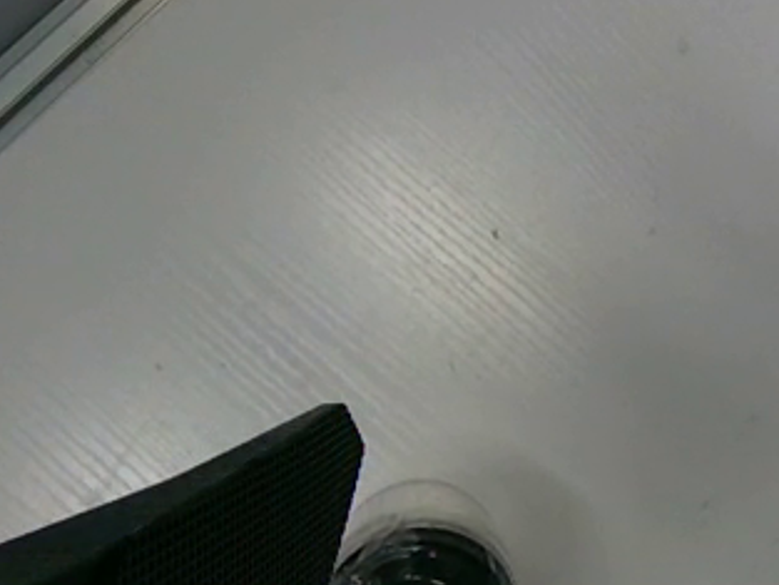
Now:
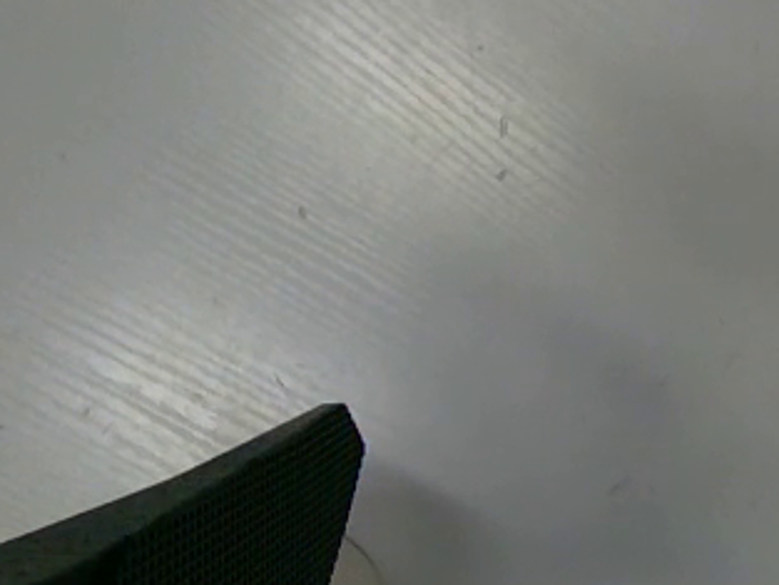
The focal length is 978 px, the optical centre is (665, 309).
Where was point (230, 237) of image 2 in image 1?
[444, 237]
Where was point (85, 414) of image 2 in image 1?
[298, 357]
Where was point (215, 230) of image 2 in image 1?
[434, 229]
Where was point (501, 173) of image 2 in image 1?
[660, 226]
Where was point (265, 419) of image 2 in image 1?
[439, 388]
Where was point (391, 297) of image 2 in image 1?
[559, 308]
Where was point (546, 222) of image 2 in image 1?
[688, 271]
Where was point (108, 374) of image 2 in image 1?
[324, 328]
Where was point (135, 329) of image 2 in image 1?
[354, 296]
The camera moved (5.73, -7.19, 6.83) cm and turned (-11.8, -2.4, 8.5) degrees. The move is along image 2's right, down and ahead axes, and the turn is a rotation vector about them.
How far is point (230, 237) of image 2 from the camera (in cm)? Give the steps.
In image 1: (444, 237)
Lens distortion: small
With the camera's turn undone = (444, 237) rotated by (11.8, 2.4, -8.5) degrees = (456, 63)
Parallax in x = 456 - 230 = 226 px
Pixels from centre = 456 - 665 = -209 px
Depth = (focal length * move right - pixels from centre * move ahead) / parallax = (978 * 5.73 - (-209) * 6.83) / 226 = (5603.94 - (-1427.47)) / 226 = 7031.41 / 226 = 31.1 cm
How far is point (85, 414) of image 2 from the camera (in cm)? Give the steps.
In image 1: (298, 357)
Lens distortion: small
With the camera's turn undone = (298, 357) rotated by (11.8, 2.4, -8.5) degrees = (338, 206)
Parallax in x = 338 - 85 = 253 px
Pixels from centre = 338 - 665 = -327 px
Depth = (focal length * move right - pixels from centre * move ahead) / parallax = (978 * 5.73 - (-327) * 6.83) / 253 = (5603.94 - (-2233.41)) / 253 = 7837.35 / 253 = 31.0 cm
